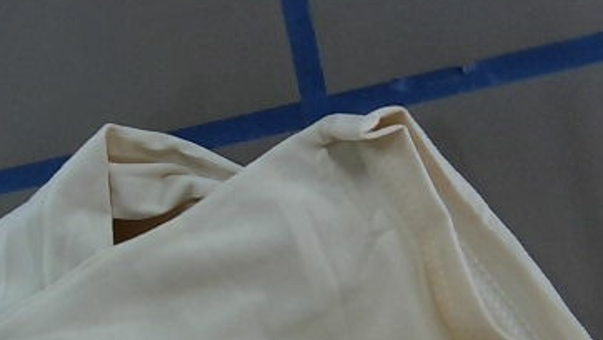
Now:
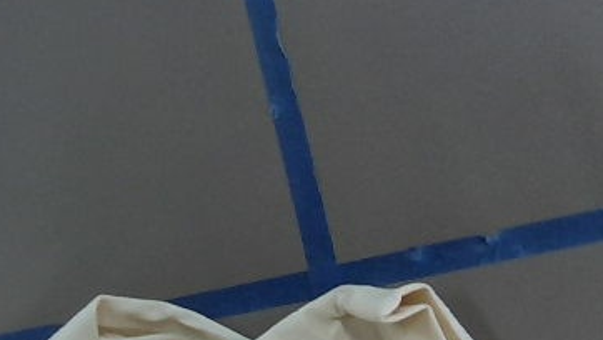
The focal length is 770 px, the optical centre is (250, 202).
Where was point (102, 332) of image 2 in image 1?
[111, 159]
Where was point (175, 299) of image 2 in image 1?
[177, 130]
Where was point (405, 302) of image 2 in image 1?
[383, 123]
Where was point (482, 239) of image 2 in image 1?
[459, 69]
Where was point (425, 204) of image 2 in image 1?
[408, 38]
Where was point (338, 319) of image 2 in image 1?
[325, 146]
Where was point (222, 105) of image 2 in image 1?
out of view
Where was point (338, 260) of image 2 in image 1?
[328, 92]
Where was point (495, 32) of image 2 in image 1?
out of view
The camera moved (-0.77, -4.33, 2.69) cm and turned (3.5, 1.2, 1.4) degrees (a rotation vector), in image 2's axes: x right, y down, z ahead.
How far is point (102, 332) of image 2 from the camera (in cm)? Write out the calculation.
Match in image 1: (111, 159)
Lens distortion: small
Without the rotation = (111, 159) rotated by (-3.5, -1.2, -1.4) degrees = (94, 210)
Disparity in y = 210 - 332 = -122 px
Pixels from centre = 210 - 202 = 8 px
Depth = (focal length * move down - pixels from centre * move ahead) / disparity = (770 * (-4.33) - 8 * 2.69) / (-122) = (-3334.1 - 21.52) / (-122) = -3355.62 / (-122) = 27.5 cm
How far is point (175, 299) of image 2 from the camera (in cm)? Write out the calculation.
Match in image 1: (177, 130)
Lens distortion: small
Without the rotation = (177, 130) rotated by (-3.5, -1.2, -1.4) degrees = (160, 179)
Disparity in y = 179 - 299 = -120 px
Pixels from centre = 179 - 202 = -23 px
Depth = (focal length * move down - pixels from centre * move ahead) / disparity = (770 * (-4.33) - (-23) * 2.69) / (-120) = (-3334.1 - (-61.87)) / (-120) = -3272.23 / (-120) = 27.3 cm
